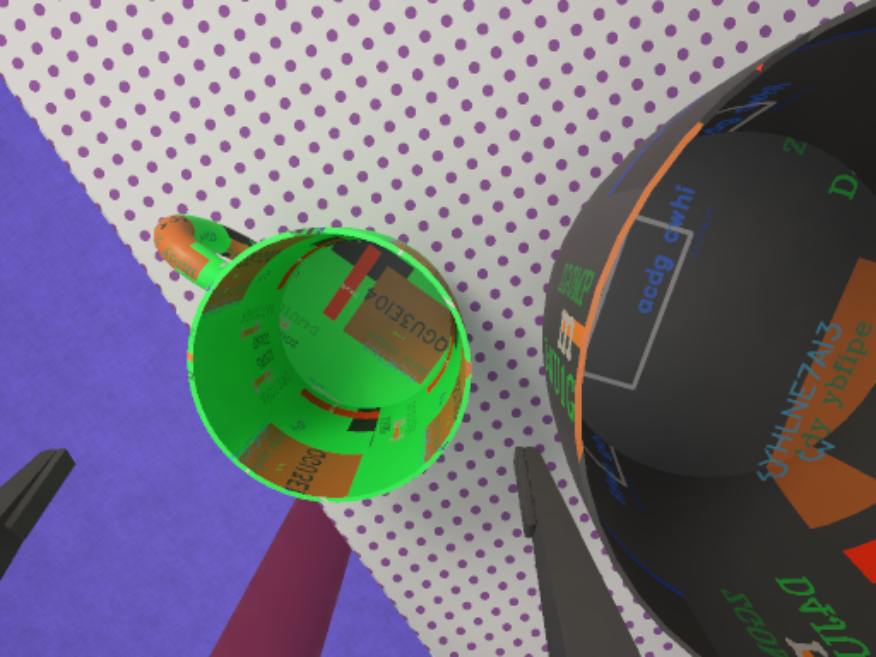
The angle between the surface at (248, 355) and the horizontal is 87°.
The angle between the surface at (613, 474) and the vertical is 11°.
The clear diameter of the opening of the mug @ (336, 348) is 7 cm.
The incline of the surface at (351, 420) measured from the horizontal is 84°.
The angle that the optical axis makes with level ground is 79°.
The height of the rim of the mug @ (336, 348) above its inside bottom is 6 cm.
